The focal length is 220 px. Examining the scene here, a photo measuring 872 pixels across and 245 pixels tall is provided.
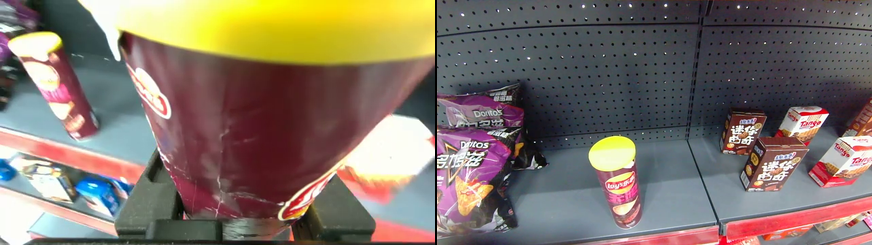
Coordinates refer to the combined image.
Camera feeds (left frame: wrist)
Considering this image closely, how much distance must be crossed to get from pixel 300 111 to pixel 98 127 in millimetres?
551

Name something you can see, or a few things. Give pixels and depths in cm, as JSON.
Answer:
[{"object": "can", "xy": [273, 136], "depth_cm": 4.7}]

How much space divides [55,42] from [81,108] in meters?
0.13

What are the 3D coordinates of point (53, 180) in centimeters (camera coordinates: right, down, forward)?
(-53.0, 19.1, 72.1)

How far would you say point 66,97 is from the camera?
41.2cm

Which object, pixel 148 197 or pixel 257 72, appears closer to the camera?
pixel 257 72

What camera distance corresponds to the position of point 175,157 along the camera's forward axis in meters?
0.06

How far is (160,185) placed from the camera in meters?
0.08

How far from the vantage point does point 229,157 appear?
0.05m

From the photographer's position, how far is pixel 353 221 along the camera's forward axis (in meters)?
0.07

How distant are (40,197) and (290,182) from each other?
3.419 ft

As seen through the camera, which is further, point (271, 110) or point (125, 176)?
point (125, 176)

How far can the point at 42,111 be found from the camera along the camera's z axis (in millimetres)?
558

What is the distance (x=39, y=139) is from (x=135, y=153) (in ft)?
0.75

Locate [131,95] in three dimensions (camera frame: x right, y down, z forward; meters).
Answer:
(-0.228, -0.071, 0.597)

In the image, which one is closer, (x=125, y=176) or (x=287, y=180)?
(x=287, y=180)

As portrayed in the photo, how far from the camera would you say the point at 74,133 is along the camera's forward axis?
47.1cm

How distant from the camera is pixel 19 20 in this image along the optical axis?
22.30 inches
